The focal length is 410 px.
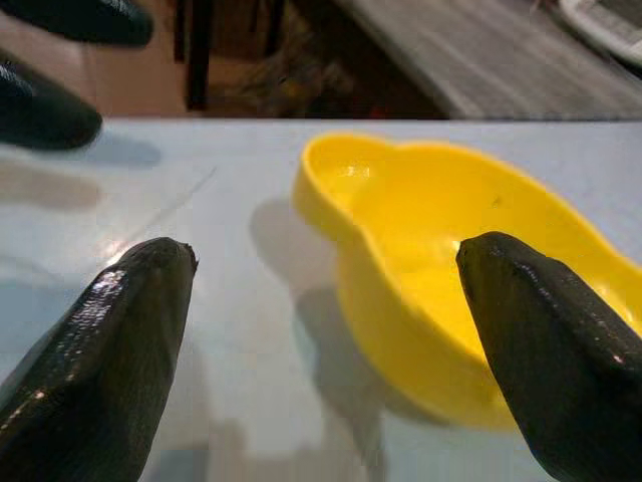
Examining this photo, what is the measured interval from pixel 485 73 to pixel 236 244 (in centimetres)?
29.9

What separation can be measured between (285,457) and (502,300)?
7.2cm

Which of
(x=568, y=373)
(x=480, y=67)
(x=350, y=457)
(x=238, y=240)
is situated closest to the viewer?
(x=568, y=373)

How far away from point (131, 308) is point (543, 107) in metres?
0.368

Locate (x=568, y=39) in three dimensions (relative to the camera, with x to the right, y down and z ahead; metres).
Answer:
(0.314, -0.248, 0.515)

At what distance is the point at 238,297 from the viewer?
0.447ft

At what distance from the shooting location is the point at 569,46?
0.498 m

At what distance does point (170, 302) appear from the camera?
83mm

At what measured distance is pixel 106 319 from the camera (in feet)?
0.208

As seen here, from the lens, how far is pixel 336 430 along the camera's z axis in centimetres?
11.9

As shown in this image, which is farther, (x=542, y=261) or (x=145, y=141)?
(x=145, y=141)

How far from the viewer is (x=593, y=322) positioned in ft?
0.205

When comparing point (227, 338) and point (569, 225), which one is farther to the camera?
point (569, 225)

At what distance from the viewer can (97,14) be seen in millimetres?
156

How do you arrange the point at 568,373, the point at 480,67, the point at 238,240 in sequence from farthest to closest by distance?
the point at 480,67
the point at 238,240
the point at 568,373

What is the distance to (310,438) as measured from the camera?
0.378ft

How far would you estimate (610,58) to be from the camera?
0.509 metres

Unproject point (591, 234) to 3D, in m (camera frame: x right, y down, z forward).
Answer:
(0.108, 0.000, 0.162)

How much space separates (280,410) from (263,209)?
0.078 m

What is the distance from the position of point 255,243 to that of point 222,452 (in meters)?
0.071

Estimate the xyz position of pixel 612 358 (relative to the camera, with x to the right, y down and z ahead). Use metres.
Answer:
(0.041, 0.018, 0.058)
